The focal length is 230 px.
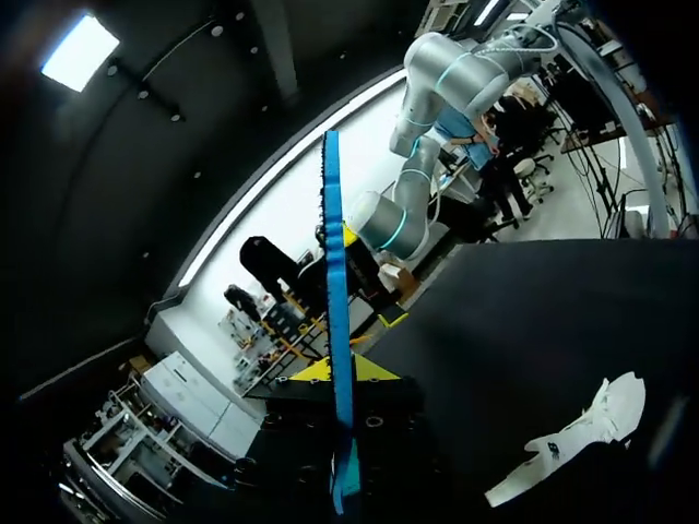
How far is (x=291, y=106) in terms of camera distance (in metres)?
2.582

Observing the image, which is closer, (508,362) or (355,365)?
(355,365)

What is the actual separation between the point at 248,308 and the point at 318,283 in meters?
2.446

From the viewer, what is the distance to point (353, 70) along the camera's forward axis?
267.7 centimetres

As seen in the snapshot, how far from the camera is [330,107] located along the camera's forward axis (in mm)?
2681

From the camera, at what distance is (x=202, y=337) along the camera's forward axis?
3067 mm

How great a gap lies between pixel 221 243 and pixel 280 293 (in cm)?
182.4

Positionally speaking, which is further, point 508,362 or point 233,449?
point 233,449

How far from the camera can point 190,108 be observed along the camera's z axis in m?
1.551

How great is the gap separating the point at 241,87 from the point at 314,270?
2.901 meters

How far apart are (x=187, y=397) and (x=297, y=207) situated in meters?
3.023

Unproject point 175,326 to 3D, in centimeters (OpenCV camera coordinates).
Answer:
(-263.3, 90.6, 272.3)

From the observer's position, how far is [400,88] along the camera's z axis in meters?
3.061

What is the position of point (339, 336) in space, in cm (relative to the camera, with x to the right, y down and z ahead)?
(-0.3, 2.2, 7.3)

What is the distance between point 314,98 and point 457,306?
341.4 cm

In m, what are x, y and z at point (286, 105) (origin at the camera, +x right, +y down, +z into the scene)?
(-0.824, -2.197, 2.481)

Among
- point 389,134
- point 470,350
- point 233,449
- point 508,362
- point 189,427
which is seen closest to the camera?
point 508,362

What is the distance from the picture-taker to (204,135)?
209.0 cm

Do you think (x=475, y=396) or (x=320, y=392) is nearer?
(x=320, y=392)

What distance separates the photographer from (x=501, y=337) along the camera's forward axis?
1.320ft

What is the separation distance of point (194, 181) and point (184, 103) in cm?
134.6

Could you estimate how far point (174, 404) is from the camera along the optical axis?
1792 mm

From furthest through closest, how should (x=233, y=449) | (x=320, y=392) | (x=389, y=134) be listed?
1. (x=389, y=134)
2. (x=233, y=449)
3. (x=320, y=392)
